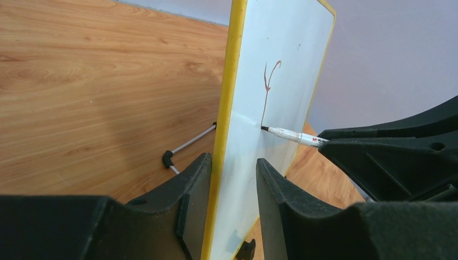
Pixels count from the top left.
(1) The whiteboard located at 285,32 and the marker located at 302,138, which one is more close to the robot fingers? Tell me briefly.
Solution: Looks like the marker.
